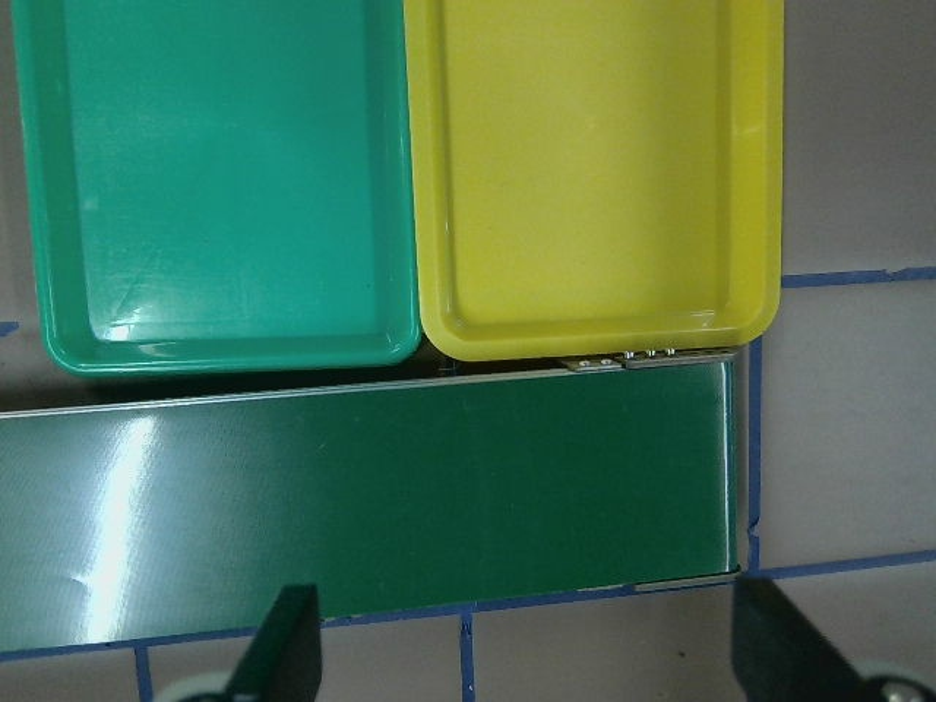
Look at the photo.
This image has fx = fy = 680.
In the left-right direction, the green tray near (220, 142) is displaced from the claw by 18.5cm left.
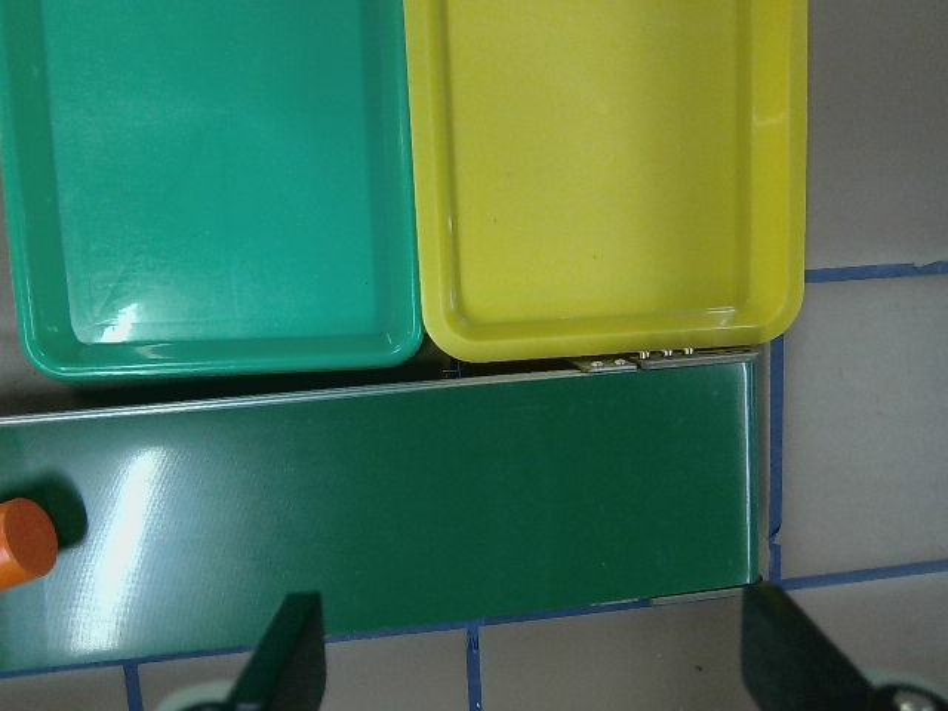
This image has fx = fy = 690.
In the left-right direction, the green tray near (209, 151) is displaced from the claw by 18.5cm left.
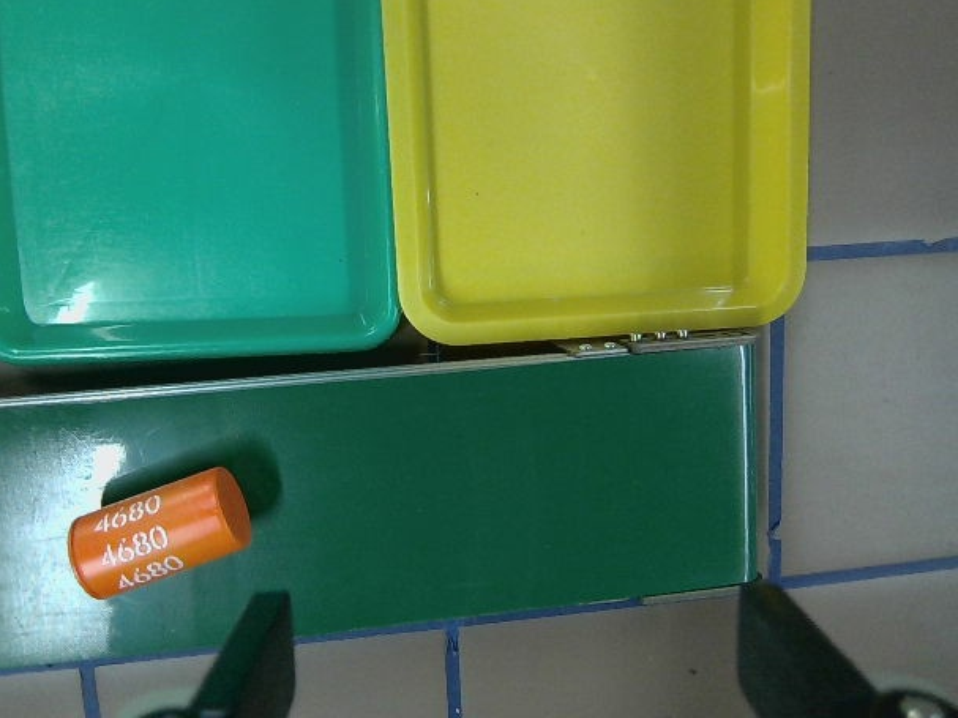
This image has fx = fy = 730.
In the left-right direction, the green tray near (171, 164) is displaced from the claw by 18.6cm left.
